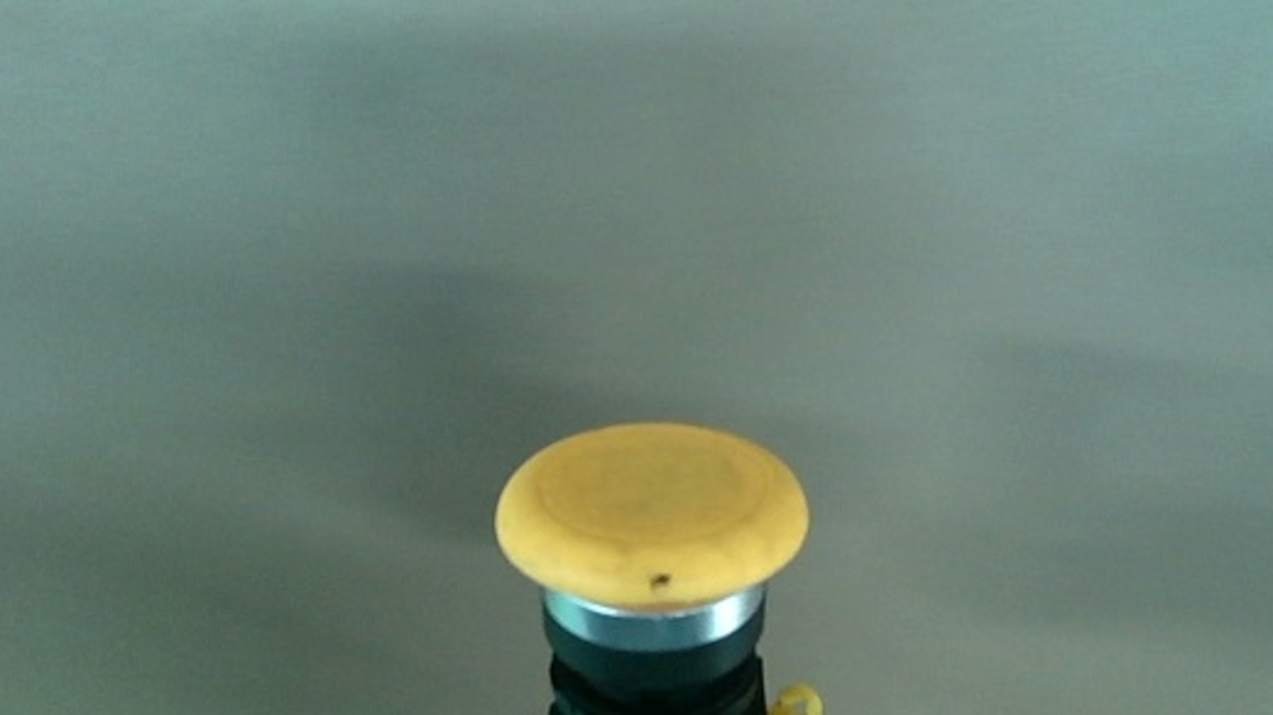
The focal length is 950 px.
Across, is the round button bigger than 80 millimeters? Return a boolean. -> False
